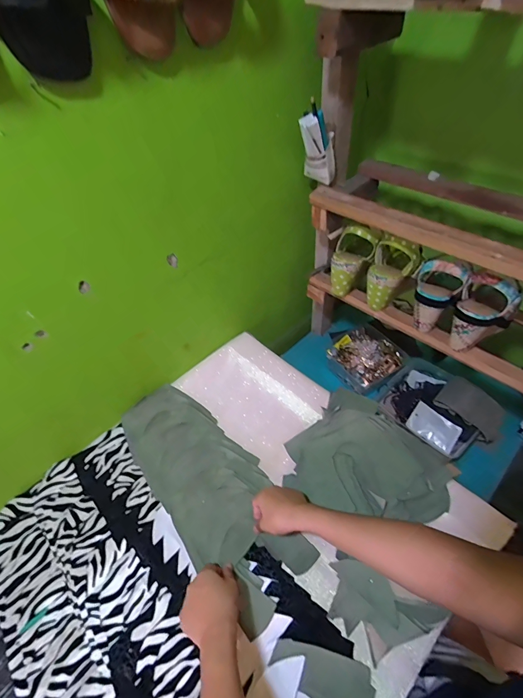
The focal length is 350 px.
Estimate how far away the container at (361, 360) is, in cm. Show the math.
Opposite edges: (335, 335), (387, 380)
Physical span across the view ≈ 17.6 cm
Apparent span = √((387 − 335)² + (380 − 335)²) = 69 px
Distance from the camera = focal length × physical span ÷ apparent span = 350 × 17.6 ÷ 69 = 89.3 cm
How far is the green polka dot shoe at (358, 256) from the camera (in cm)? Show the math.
Opposite edges: (364, 226), (336, 296)
Physical span across the view ≈ 15.3 cm
Apparent span = √((364 − 336)² + (296 − 226)²) = 75 px
Distance from the camera = focal length × physical span ÷ apparent span = 350 × 15.3 ÷ 75 = 71.4 cm
